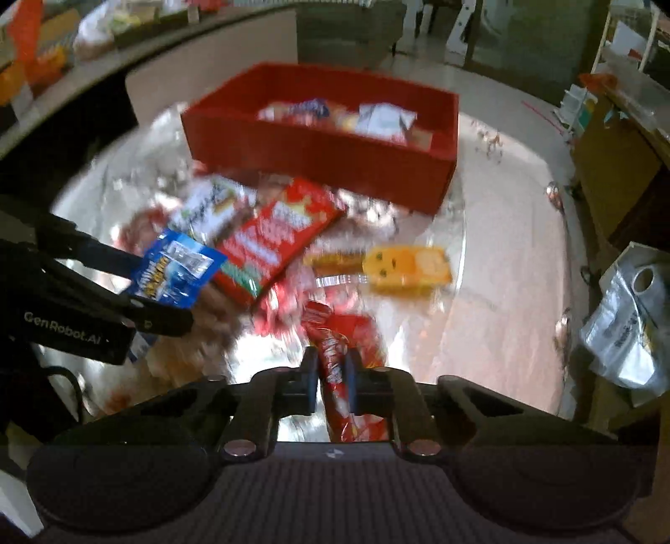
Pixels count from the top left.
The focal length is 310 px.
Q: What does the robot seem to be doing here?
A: It seems to be picking up snack packets and sorting them into a box.
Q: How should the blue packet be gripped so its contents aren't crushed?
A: Gently, by its edge
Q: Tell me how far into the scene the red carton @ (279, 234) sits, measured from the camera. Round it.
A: ~26 cm.
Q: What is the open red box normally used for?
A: Holding and storing small items
